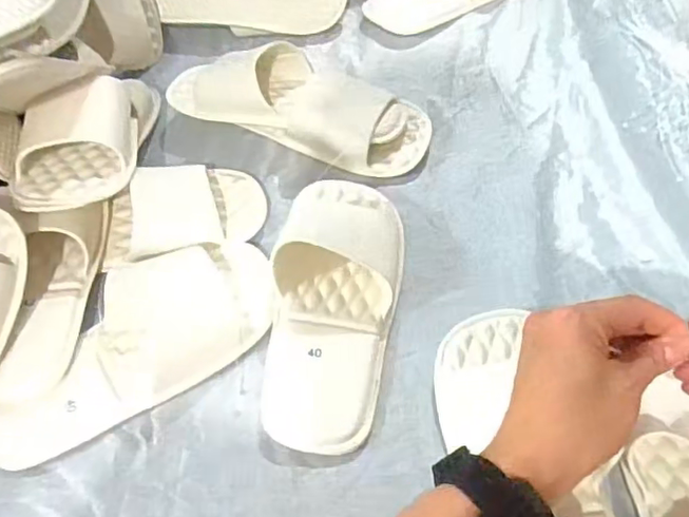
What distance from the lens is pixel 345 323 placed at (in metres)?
0.472

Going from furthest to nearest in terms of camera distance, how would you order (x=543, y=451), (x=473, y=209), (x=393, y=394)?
1. (x=473, y=209)
2. (x=393, y=394)
3. (x=543, y=451)

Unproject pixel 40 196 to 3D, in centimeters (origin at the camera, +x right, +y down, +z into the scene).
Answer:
(-23.1, -4.7, 48.0)

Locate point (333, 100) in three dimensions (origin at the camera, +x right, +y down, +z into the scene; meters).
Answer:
(-0.010, -0.145, 0.583)

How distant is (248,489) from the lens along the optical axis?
41.7cm

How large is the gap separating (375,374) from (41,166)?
0.324 meters

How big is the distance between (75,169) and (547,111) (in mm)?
438

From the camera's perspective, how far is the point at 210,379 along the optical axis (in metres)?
0.464

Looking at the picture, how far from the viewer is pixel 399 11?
2.403 ft

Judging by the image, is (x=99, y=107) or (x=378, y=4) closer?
(x=99, y=107)

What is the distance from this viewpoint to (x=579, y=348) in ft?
1.049

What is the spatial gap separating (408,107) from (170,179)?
0.237 metres

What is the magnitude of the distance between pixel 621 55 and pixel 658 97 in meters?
0.076

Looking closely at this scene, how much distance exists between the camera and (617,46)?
688 mm

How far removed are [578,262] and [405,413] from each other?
7.65 inches

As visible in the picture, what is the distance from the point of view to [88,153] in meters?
0.535

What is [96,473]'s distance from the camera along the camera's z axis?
427 mm

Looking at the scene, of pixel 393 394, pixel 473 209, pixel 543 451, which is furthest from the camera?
pixel 473 209

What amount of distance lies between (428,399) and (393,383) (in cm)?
2.8

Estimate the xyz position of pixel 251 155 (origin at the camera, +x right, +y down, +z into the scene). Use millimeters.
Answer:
(-90, -100, 613)

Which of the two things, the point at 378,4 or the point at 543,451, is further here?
the point at 378,4

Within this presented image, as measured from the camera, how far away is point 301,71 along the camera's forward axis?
0.633 metres
